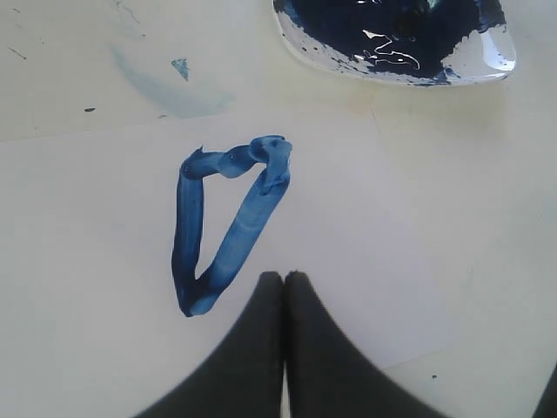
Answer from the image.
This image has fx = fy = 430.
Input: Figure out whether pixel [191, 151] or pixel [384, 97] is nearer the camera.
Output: pixel [191, 151]
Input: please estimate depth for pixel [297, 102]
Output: approximately 35.5 cm
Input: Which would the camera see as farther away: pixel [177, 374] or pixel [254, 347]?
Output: pixel [177, 374]
